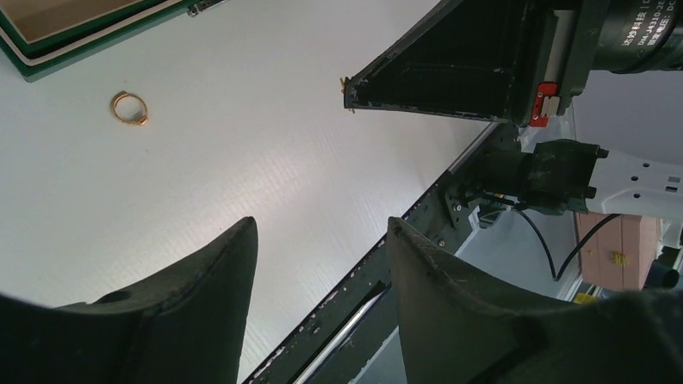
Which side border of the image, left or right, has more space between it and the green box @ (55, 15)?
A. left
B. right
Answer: B.
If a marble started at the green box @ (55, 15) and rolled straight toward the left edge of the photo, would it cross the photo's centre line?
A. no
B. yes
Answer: A.
